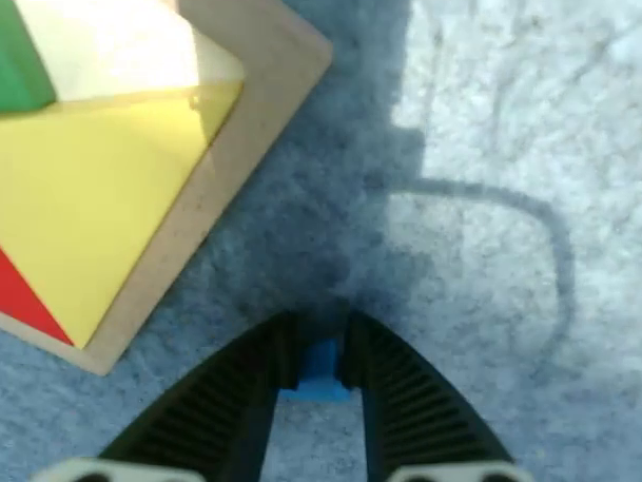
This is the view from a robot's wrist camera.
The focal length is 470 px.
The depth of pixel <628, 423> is 13 cm.
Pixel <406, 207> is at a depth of 10 cm.
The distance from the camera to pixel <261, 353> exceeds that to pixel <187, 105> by 2 cm.
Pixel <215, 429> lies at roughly 9 cm from the camera.
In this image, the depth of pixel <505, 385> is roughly 13 cm.
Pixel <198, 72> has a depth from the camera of 8 cm.
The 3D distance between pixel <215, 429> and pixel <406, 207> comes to 6 cm.
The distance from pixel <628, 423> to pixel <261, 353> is 10 cm.
